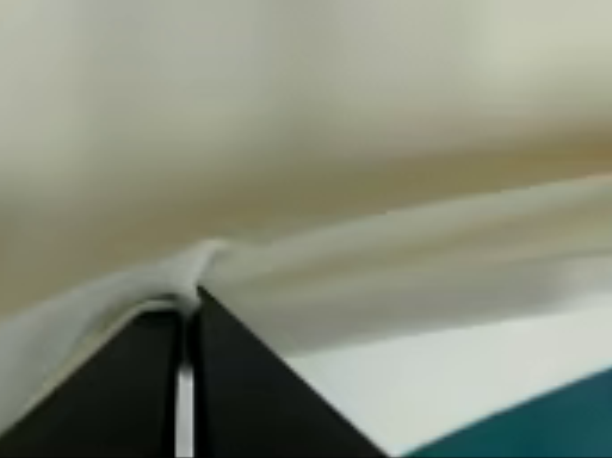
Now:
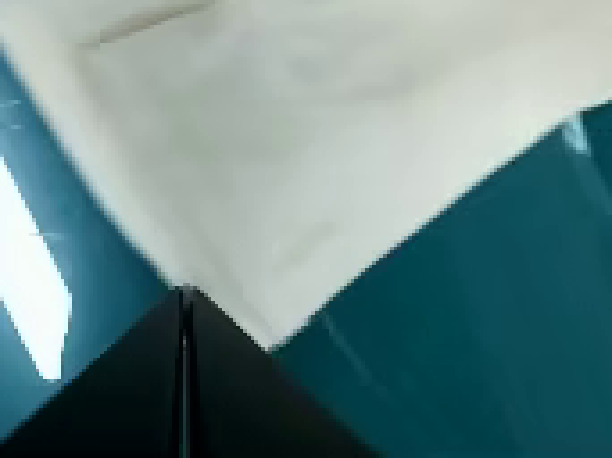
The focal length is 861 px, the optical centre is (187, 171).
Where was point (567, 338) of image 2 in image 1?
out of view
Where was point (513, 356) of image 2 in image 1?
out of view
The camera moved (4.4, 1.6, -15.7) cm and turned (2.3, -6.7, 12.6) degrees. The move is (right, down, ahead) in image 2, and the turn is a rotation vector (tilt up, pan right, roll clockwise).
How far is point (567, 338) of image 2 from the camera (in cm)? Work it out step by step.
In image 1: out of view, so can't triangulate
Depth ≈ 41.9 cm
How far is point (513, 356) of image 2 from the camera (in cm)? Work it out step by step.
In image 1: out of view, so can't triangulate
Depth ≈ 41.9 cm
